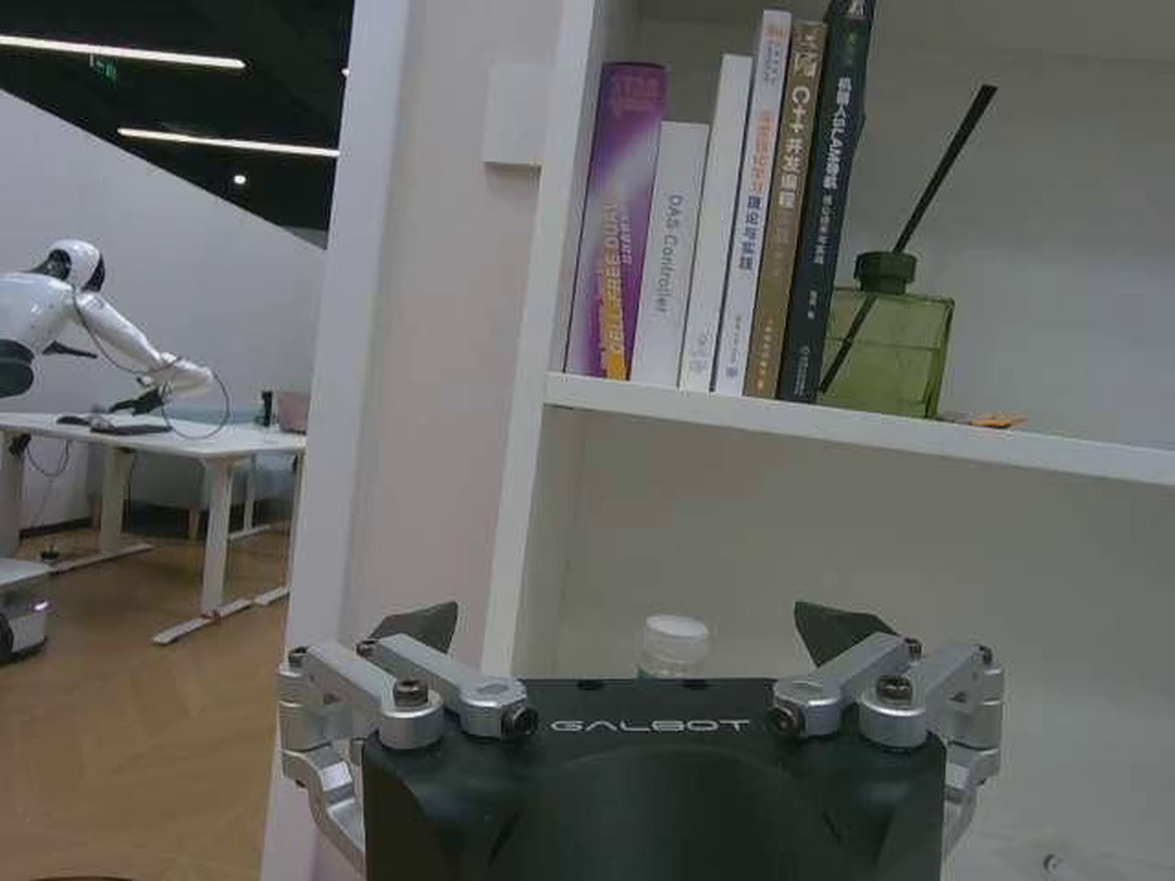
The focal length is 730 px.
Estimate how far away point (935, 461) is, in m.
0.624
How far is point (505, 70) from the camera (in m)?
0.646
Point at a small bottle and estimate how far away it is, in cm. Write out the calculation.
Position in the image: (674, 643)
Endpoints: (641, 646), (707, 646)
Size in pixels = 707 - 641 = 66 px
Real size ≈ 4.0 cm
Depth = focal length × real size / size in pixels = 730 × 4.0 / 66 = 44.2 cm
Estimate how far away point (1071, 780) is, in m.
0.624
